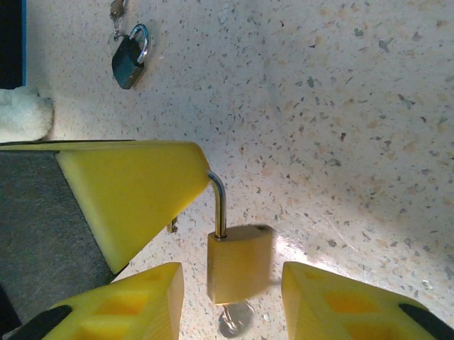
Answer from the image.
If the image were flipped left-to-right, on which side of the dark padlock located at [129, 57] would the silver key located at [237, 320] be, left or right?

left

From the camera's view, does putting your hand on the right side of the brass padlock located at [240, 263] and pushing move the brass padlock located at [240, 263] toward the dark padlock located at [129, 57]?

yes

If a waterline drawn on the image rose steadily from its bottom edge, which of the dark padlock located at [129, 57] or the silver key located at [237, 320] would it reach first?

the silver key

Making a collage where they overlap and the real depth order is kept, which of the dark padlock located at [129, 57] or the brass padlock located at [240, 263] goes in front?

the brass padlock

